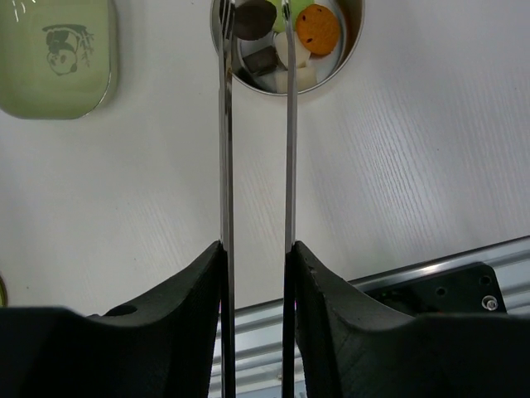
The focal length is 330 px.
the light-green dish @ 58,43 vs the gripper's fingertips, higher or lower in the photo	higher
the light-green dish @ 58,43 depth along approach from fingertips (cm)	26.2
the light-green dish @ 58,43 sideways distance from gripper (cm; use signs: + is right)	-21.1
